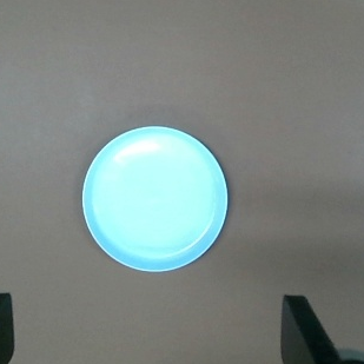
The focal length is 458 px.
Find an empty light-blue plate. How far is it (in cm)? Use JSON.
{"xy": [155, 198], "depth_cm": 59.6}
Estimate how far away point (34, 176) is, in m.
0.608
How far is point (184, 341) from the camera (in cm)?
59.6
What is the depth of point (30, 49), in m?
0.612
